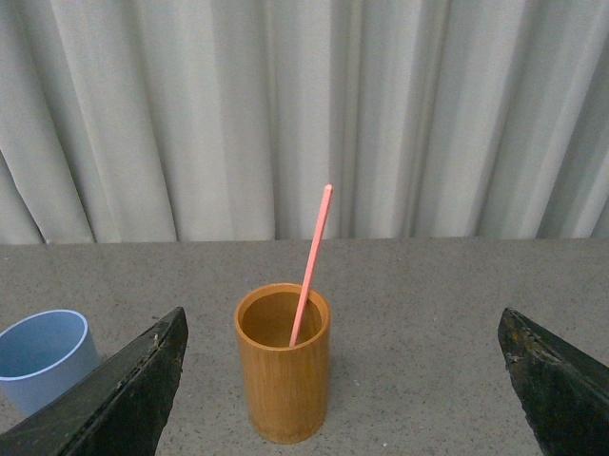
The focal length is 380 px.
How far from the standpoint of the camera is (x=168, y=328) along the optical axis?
88mm

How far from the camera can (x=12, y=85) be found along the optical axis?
1.654 ft

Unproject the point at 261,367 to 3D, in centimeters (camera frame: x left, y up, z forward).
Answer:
(3.4, -10.6, 29.8)

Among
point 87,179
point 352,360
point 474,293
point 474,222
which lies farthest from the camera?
point 474,222

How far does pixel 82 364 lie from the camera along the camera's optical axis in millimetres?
325

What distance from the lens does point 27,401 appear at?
306 mm

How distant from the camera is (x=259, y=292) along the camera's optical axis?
0.34 metres

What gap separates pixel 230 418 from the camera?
371 millimetres

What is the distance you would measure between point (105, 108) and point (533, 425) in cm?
58.3

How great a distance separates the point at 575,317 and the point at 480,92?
0.34 metres

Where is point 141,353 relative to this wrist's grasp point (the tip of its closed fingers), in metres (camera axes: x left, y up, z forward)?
(0.042, -0.003, -0.021)

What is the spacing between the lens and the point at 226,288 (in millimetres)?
545

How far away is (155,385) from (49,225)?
2.196 feet

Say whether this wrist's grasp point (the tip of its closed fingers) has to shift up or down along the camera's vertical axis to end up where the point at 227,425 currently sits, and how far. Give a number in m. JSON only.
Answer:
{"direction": "down", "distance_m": 0.164}

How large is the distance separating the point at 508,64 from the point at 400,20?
164 millimetres

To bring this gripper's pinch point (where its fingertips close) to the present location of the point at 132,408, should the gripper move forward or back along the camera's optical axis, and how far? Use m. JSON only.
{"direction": "back", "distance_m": 0.027}

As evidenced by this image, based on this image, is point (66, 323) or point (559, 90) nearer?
point (66, 323)

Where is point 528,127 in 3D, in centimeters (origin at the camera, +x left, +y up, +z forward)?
(-35.4, 16.6, 59.4)

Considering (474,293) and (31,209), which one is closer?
(474,293)

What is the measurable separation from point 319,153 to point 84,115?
13.27 inches

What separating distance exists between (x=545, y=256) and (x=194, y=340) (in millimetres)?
559

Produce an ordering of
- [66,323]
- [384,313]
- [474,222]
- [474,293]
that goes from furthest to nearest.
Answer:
[474,222] > [474,293] > [384,313] > [66,323]

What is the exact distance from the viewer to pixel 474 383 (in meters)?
0.41

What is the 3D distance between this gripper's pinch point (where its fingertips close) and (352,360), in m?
0.36

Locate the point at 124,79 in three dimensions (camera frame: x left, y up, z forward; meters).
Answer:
(0.244, 0.207, 0.507)

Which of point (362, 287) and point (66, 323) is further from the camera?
point (362, 287)

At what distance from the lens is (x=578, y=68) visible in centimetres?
52.0
